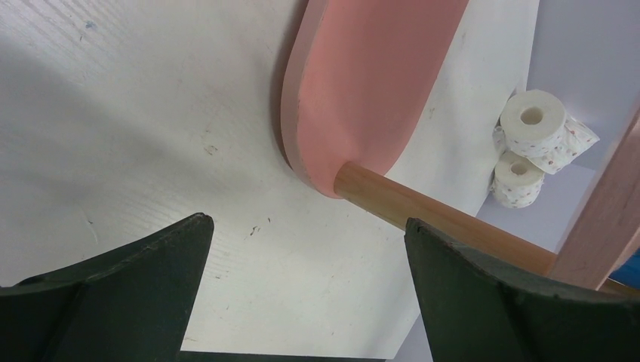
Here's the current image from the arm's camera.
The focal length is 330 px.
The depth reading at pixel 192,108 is 18 centimetres.
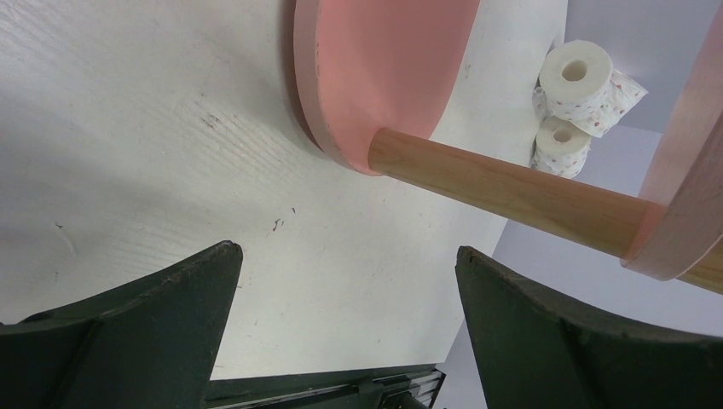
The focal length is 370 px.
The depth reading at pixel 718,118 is 10 centimetres.
